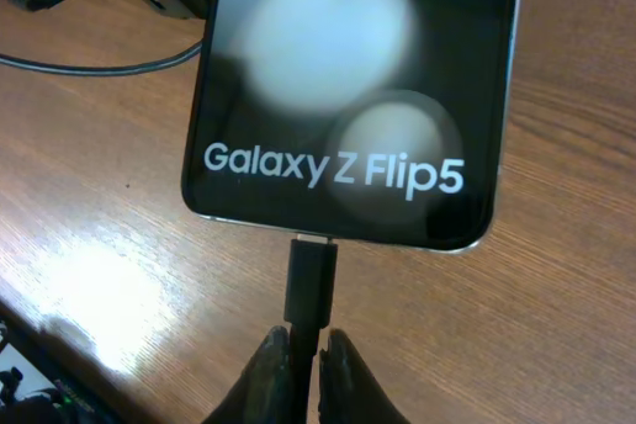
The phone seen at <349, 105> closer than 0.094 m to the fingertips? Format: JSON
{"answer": true}
